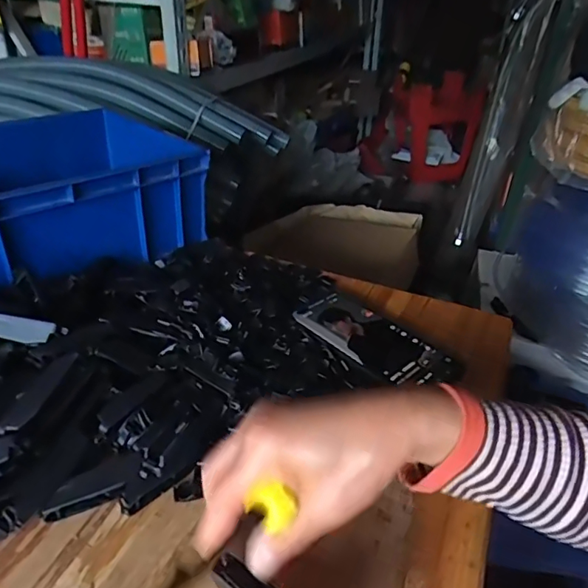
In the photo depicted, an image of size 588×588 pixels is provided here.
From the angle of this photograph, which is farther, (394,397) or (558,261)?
(558,261)

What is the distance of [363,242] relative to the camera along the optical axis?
3.825 feet

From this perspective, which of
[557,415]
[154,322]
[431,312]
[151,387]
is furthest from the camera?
[431,312]

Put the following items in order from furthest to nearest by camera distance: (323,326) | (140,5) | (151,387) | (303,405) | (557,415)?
(140,5), (323,326), (151,387), (557,415), (303,405)

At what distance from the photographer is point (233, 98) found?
5.046ft

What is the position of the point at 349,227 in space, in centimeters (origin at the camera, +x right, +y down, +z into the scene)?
(12.8, -15.6, 117.8)

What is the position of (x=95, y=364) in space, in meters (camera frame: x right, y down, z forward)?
(-0.147, 0.052, 0.375)

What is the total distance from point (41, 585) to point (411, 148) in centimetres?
260.2

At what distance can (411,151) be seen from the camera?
2.646m

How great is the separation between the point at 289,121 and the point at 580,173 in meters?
1.214

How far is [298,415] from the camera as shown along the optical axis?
0.848 ft

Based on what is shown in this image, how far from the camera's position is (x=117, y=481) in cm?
34.4

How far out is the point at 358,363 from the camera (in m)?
0.459

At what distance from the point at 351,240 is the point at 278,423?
0.953 metres

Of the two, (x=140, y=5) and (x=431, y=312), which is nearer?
(x=431, y=312)

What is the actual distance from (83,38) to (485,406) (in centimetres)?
116.4

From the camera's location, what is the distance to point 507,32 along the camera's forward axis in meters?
1.548

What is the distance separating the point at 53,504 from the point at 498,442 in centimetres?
27.5

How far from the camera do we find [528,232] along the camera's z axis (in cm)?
95.8

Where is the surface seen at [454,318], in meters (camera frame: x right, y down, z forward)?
(0.180, 0.027, 0.567)

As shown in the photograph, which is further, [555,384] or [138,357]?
[555,384]

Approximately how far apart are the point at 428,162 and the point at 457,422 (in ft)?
8.269

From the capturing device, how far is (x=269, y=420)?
10.14 inches
